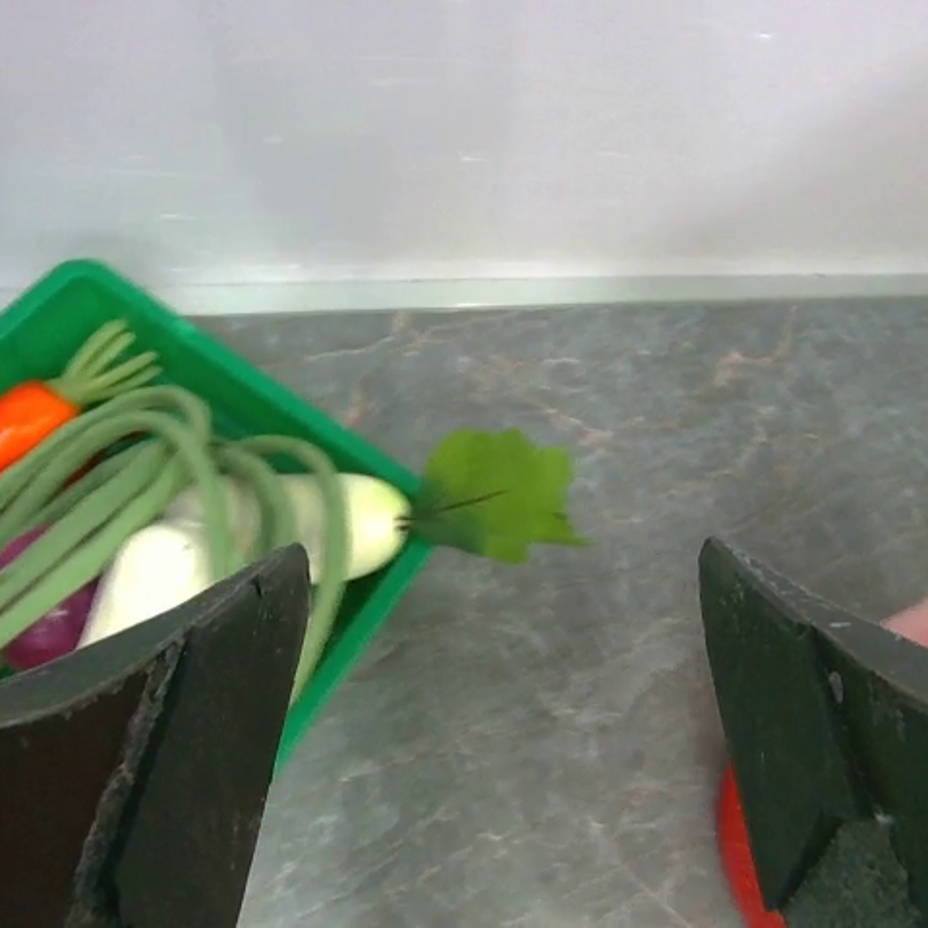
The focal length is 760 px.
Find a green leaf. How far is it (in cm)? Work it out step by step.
Location: (490, 501)
Edges: (498, 434), (498, 559)
Size in pixels = 559 - 434 = 125 px
Real size: about 6.2 cm
Depth = focal length * real size / size in pixels = 760 * 6.2 / 125 = 37.7 cm
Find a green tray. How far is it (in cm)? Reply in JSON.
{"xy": [43, 327], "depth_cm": 39.1}
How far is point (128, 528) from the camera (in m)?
0.318
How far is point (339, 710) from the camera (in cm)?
40.9
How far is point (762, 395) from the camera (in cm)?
55.1
